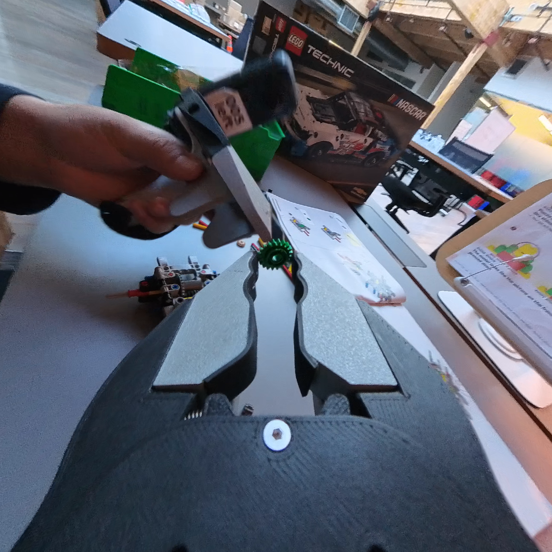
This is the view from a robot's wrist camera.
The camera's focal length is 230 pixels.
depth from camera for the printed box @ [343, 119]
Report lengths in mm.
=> about 598 millimetres
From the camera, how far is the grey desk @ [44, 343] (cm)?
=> about 17.2 centimetres
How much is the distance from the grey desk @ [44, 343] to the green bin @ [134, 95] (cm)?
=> about 37.8 centimetres
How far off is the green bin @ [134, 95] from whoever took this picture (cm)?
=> about 35.5 centimetres
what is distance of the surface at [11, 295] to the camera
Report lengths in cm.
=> about 18.4 centimetres
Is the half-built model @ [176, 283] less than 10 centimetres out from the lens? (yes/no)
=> no
